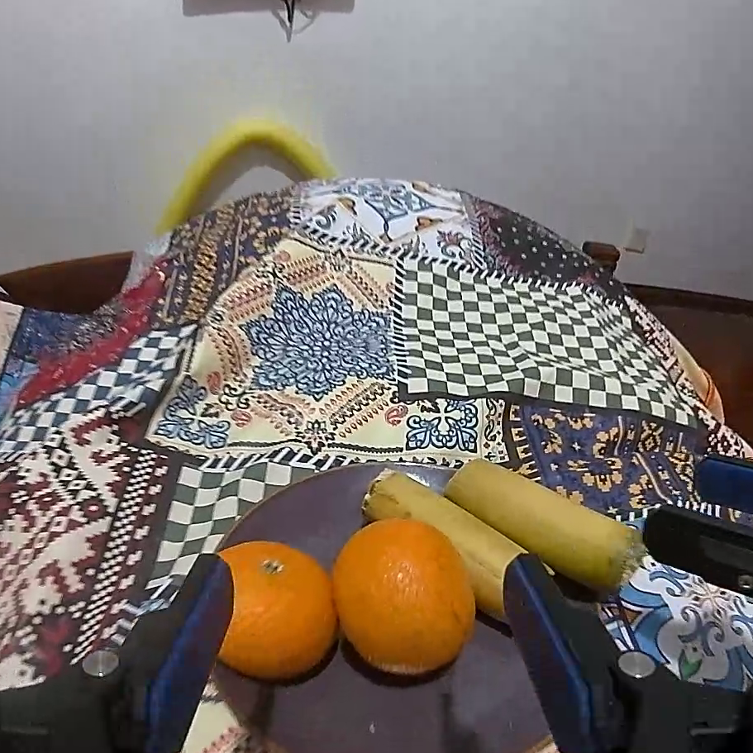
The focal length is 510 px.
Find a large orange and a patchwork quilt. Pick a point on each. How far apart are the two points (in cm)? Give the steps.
Large orange: at (403, 595), depth ≈ 18.6 cm
Patchwork quilt: at (54, 464), depth ≈ 26.5 cm
Offset in the image plane ≈ 20.8 cm
Depth offset = 26.5 - 18.6 = 7.9 cm
Straight-line distance = sqrt(offset in the image plane^2 + depth offset^2) = sqrt(20.8^2 + 7.9^2) = 22.2 cm
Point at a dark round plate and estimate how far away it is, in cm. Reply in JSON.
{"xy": [367, 730], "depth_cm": 19.0}
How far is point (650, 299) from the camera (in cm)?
169.2
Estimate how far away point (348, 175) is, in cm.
126.4
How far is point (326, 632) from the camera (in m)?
0.200
